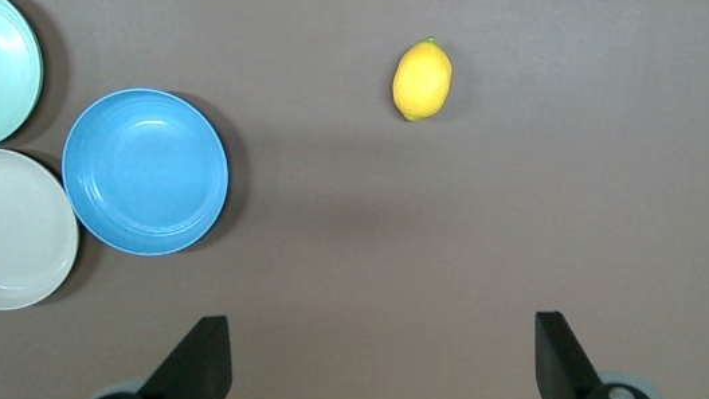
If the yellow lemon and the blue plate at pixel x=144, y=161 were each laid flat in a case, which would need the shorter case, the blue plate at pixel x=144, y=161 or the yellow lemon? the yellow lemon
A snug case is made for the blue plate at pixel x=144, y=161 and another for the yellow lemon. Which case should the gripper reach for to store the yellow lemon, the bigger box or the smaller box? the smaller box
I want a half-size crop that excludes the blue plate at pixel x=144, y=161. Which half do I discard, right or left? left
